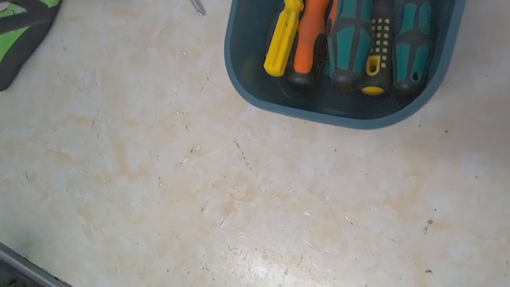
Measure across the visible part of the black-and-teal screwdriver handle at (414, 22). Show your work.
Actual span ≈ 2.2 cm
Endpoints: (401, 21), (432, 24)
Apparent span = √((432 - 401)² + (24 - 21)²) = 31 px
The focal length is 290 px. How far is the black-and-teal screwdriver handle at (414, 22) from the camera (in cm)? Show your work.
Distance = focal length · actual span / apparent span = 290 · 2.2 / 31 = 20.6 cm
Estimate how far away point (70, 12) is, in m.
0.40
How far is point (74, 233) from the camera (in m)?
0.38
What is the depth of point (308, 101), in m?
0.26
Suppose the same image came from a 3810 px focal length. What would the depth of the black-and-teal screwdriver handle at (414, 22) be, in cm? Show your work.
Distance = focal length · actual span / apparent span = 3810 · 2.2 / 31 = 270.4 cm
